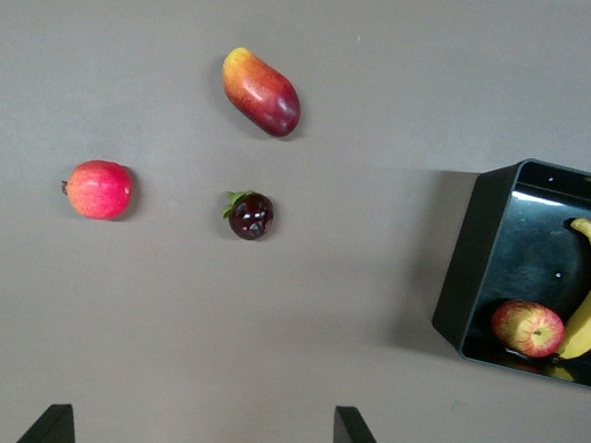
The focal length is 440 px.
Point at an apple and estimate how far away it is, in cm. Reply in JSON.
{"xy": [527, 326], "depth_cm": 55.0}
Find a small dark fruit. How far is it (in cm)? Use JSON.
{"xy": [248, 212], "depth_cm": 55.3}
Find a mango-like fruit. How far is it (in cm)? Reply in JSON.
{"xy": [256, 89], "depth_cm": 52.7}
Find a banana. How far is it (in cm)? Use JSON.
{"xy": [573, 334], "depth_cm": 56.1}
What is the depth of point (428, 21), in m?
0.561
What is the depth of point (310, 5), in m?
0.562
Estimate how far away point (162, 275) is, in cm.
62.1
